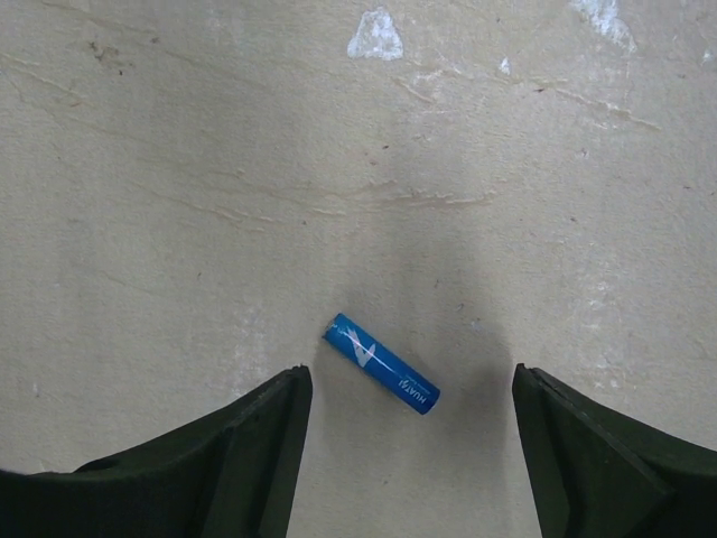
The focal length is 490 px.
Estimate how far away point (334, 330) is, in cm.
15.5
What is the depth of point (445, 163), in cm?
15.8
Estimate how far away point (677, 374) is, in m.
0.166
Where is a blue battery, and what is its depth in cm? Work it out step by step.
Pixel: (381, 364)
Edges: (331, 324), (433, 405)
Size in pixels = √((433 - 331)² + (405 - 324)²) = 130 px
Real size ≈ 4.2 cm
Depth = focal length × real size / size in pixels = 490 × 4.2 / 130 = 15.8 cm
